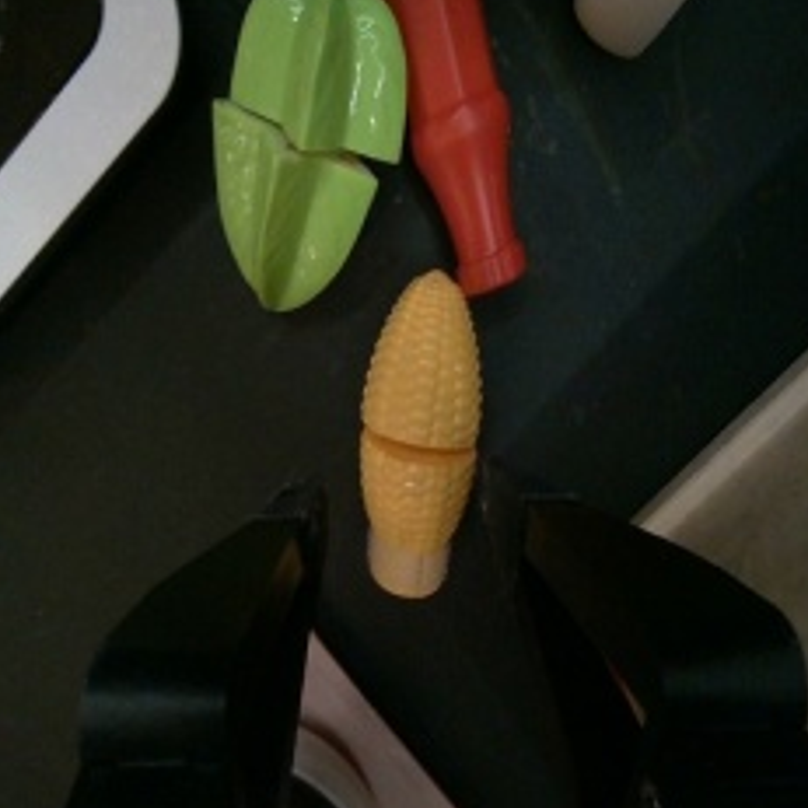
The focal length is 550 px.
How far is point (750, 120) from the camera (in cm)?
17.3
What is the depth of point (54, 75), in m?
0.16
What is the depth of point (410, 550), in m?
0.18
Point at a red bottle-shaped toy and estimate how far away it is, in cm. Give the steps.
Location: (459, 117)
Edges: (414, 140), (510, 120)
Size in the image = sqrt((510 - 414)^2 + (140 - 120)^2) = 98 px
Real size ≈ 2.8 cm
Depth = focal length * real size / size in the image = 550 * 2.8 / 98 = 15.7 cm
